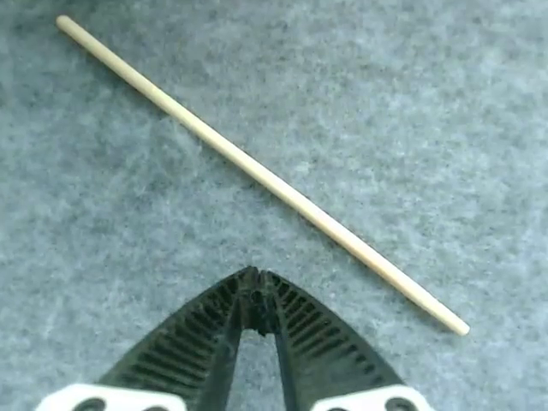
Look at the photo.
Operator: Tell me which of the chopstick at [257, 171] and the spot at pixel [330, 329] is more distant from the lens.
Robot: The chopstick at [257, 171].
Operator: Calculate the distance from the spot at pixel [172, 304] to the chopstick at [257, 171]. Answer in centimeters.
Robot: 5.7 cm.
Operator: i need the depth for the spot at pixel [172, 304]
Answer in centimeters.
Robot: 13.9 cm.
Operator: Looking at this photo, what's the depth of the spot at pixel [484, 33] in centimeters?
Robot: 15.0 cm.
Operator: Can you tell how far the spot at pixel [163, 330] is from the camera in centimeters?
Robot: 9.4 cm.
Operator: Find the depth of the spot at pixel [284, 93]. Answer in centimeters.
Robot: 15.0 cm.
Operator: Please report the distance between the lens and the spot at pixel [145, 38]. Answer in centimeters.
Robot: 15.7 cm.
